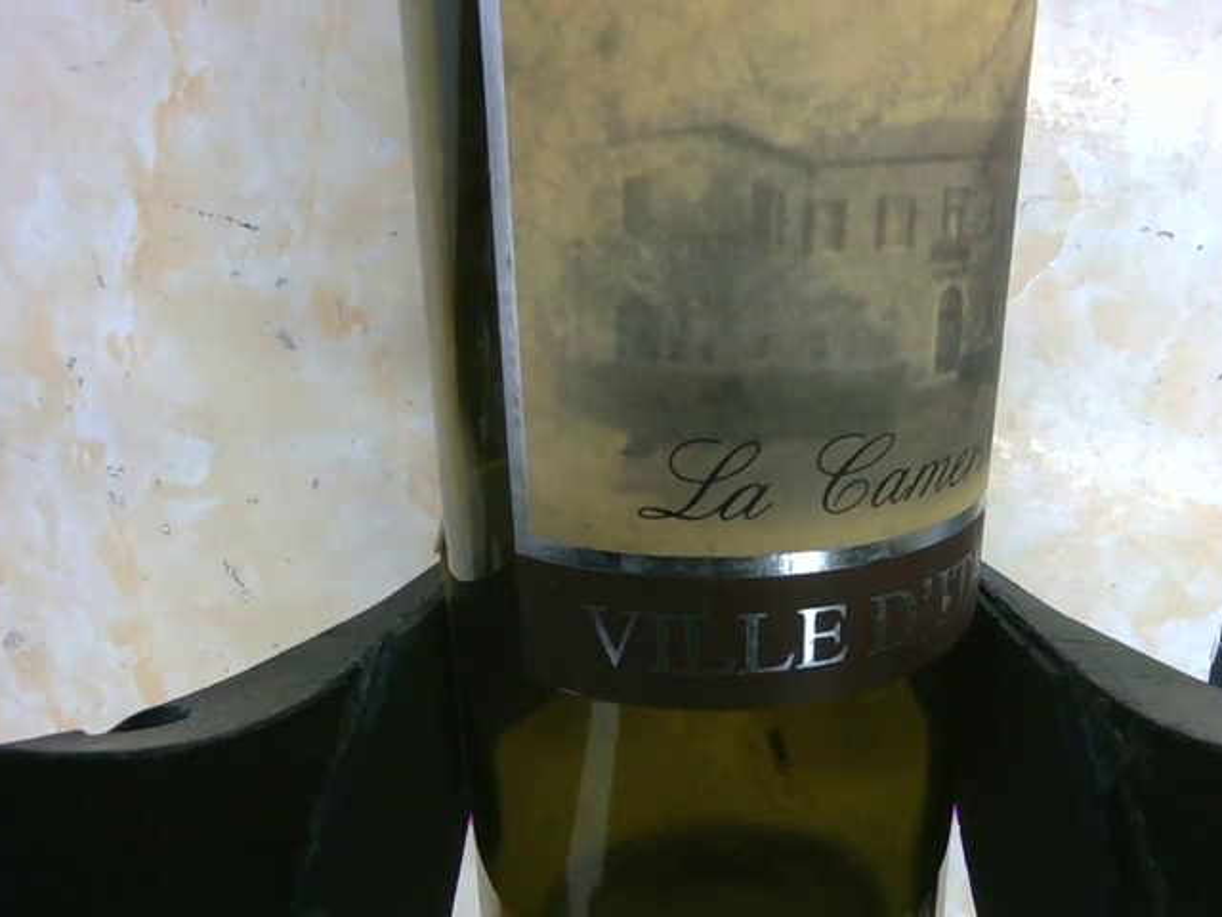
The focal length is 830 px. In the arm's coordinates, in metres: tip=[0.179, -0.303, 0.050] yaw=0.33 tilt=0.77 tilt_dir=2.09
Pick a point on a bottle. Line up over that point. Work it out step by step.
Bottle: pixel (716, 170)
Going straight down, the gripper lands at: (716, 565)
Offset right in the image ~ 0.012 m
Offset up in the image ~ 0.053 m
Image right, in the arm's axes = (cos(yaw), sin(yaw)) = (cos(0.33), sin(0.33)) = (0.946, 0.324)
Image up, in the arm's axes = (-sin(yaw), cos(yaw)) = (-0.324, 0.946)
Move = offset right * image right + offset up * image up = 0.012 * (0.946, 0.324) + 0.053 * (-0.324, 0.946) = (-0.006, 0.054) m
Target = tip + move = (0.179, -0.303) + (-0.006, 0.054) = (0.173, -0.249) m
Length of the move = sqrt((-0.006)**2 + 0.054**2) = 0.054 m
Lined up to begin with (within 0.02 m)? 0.054 >= 0.02, so no
